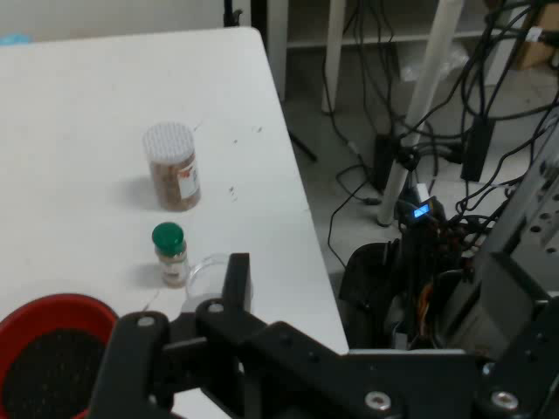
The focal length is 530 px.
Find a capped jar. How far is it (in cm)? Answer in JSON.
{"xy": [173, 166], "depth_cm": 67.9}
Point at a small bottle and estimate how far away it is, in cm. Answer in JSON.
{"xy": [169, 254], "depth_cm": 61.9}
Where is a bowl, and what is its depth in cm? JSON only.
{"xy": [51, 313], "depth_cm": 61.5}
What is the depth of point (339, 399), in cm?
9.5
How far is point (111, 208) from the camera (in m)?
0.76
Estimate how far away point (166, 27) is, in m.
1.19
